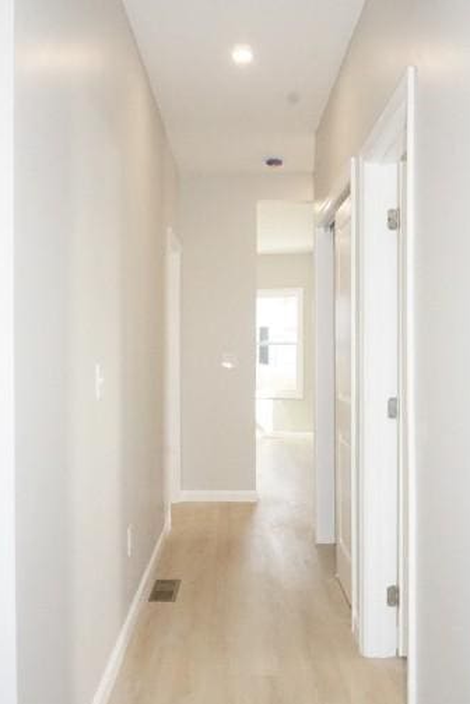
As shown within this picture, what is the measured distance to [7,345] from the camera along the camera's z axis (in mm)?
1444

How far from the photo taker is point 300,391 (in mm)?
9920

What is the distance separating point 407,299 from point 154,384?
6.88ft

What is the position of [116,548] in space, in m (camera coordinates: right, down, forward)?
(-0.47, 0.78, 2.65)

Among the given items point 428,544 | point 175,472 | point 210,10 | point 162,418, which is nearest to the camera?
point 428,544

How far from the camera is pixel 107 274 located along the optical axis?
8.11 ft

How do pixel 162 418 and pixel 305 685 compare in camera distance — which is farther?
pixel 162 418

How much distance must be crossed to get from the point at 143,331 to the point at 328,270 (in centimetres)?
136

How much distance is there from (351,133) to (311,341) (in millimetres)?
6732

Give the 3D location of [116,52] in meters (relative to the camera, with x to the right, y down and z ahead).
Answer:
(-0.48, -1.21, 2.69)

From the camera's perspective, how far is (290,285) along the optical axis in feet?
32.3

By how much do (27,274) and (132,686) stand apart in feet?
5.72

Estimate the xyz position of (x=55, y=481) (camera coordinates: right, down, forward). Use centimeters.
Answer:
(-48, 34, 177)

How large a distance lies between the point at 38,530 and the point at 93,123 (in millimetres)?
1363

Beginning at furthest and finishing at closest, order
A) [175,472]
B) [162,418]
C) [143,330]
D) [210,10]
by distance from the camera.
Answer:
[175,472], [162,418], [143,330], [210,10]

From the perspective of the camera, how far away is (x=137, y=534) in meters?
3.21

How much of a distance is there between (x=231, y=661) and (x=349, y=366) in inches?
55.9

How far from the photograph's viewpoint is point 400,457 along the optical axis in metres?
2.71

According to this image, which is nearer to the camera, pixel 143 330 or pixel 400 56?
pixel 400 56

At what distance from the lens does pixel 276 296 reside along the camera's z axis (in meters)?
9.99

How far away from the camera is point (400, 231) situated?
265 centimetres

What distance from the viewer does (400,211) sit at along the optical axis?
264 cm

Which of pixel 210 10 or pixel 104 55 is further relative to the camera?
pixel 210 10
